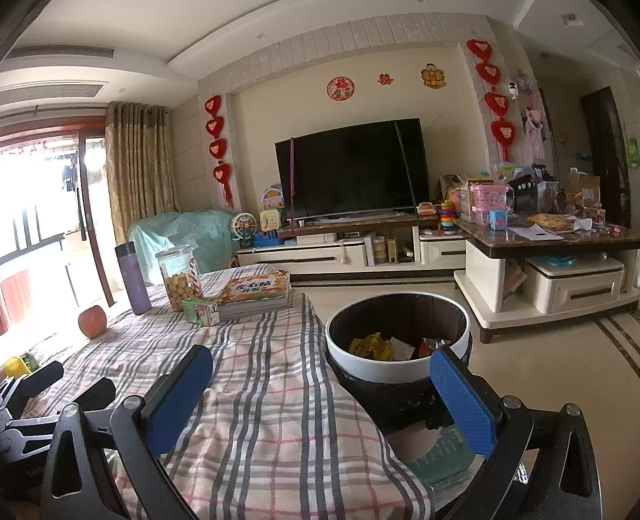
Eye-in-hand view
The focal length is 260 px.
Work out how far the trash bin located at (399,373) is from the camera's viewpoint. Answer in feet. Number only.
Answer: 0.8
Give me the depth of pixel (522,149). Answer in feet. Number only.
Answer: 4.9
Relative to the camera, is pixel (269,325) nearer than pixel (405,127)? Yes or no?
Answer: yes
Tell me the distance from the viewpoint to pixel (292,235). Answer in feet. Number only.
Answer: 7.0
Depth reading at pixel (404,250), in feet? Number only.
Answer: 6.4
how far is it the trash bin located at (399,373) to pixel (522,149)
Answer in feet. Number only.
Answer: 7.3
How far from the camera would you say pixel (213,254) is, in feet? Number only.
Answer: 6.8
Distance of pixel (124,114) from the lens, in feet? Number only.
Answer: 6.1
